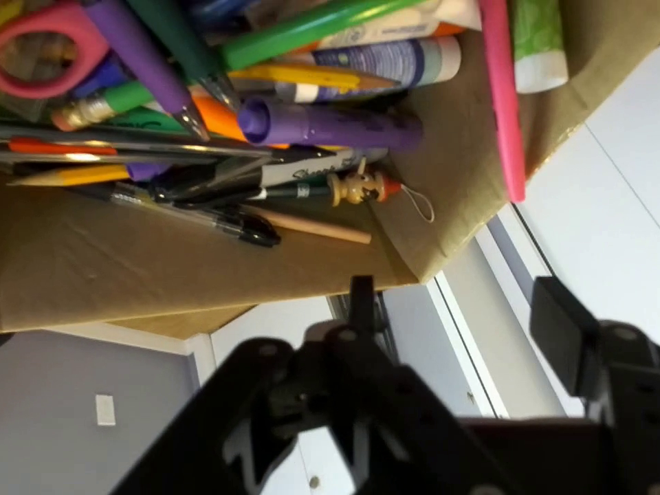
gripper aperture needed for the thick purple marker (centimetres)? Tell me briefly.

Approximately 1.7 cm.

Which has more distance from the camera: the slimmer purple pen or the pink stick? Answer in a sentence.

That's the pink stick.

